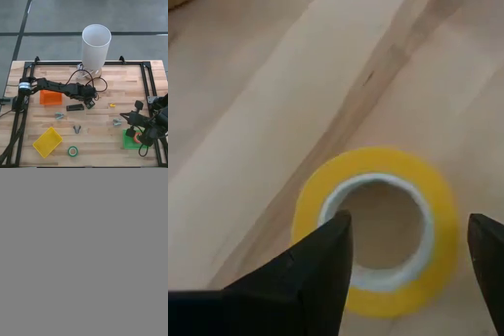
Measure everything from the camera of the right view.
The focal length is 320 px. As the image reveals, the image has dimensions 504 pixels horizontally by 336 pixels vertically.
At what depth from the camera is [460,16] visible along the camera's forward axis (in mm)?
162

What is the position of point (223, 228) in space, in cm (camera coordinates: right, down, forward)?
(-6.0, 3.3, 18.2)

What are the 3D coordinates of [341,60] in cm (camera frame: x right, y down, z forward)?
(0.4, -5.9, 17.6)

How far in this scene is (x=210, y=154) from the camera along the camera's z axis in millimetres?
188

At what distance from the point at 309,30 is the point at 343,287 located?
145 millimetres

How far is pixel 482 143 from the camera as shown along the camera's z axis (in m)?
0.153

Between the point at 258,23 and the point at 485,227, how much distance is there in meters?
0.164

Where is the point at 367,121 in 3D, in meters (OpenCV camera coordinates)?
(0.017, -0.025, 0.169)

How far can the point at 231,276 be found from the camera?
174 millimetres

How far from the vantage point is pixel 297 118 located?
17.8 centimetres

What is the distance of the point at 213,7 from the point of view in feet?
0.613

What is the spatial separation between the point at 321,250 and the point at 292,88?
0.403 ft

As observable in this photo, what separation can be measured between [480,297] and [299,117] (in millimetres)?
133

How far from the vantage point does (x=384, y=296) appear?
13.1 cm

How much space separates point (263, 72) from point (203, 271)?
114 millimetres

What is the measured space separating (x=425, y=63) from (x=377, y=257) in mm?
104

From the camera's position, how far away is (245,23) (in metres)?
0.186

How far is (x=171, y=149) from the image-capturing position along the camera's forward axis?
19.3cm
